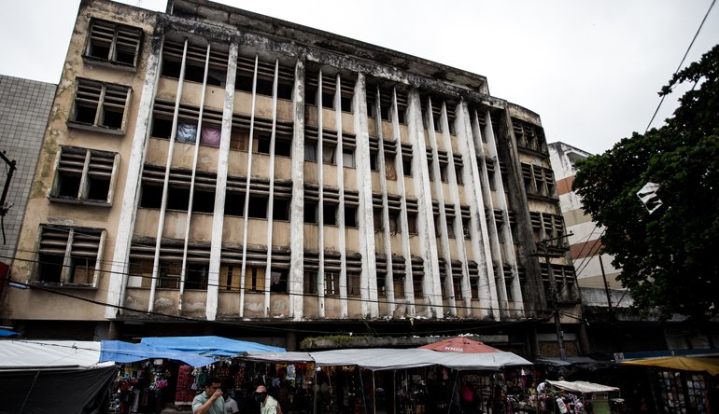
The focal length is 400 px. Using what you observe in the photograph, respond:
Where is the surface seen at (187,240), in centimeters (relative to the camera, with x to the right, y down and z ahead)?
(-658, 127, 1538)

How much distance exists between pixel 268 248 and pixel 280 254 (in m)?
0.59

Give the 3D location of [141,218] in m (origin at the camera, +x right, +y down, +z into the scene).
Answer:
(-8.34, 0.45, 15.40)

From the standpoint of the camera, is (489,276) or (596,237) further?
(596,237)

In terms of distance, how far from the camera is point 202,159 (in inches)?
666

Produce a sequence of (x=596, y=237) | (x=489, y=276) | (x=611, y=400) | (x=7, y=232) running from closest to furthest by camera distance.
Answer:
1. (x=611, y=400)
2. (x=7, y=232)
3. (x=489, y=276)
4. (x=596, y=237)

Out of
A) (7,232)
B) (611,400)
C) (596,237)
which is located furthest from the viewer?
(596,237)

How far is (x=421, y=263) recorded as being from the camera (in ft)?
63.7

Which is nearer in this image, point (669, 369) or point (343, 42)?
point (669, 369)

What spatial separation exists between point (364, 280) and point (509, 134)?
13598 mm

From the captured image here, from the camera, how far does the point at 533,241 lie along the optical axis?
22203 mm

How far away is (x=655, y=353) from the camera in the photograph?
2055 centimetres

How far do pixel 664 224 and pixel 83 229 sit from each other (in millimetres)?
18144

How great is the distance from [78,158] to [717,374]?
22.5 meters

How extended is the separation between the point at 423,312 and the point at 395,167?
7457 mm

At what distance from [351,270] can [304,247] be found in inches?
91.6

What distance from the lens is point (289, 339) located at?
1552 centimetres

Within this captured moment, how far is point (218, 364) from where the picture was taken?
13.7 metres

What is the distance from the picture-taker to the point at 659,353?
66.2 feet

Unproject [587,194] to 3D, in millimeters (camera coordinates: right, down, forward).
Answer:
(8825, -487, 15562)

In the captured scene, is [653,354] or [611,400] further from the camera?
[653,354]

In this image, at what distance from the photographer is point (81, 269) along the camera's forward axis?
45.9 ft

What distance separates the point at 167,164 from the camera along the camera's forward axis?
1609 centimetres
